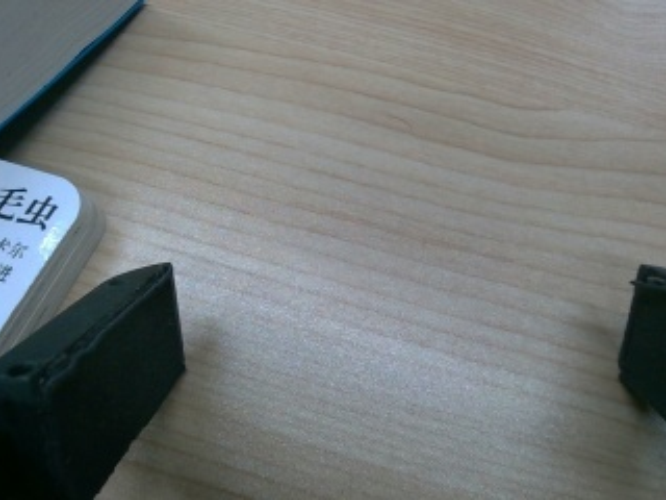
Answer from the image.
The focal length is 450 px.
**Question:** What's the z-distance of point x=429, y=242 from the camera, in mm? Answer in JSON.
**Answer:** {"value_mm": 107}

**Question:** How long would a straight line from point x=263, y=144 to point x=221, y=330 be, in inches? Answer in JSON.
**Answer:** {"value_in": 2.0}

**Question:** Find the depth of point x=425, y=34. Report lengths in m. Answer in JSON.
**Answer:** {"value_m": 0.137}

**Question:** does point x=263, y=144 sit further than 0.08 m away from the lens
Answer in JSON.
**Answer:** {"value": true}

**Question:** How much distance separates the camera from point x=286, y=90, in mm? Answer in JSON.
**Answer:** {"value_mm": 130}

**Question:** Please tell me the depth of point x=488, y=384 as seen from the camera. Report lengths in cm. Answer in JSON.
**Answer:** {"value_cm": 9.2}

